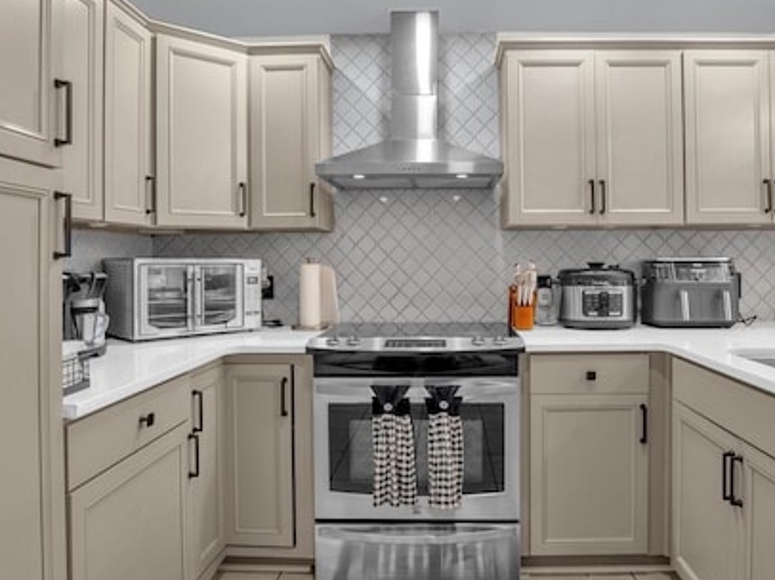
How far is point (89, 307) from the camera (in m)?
2.00
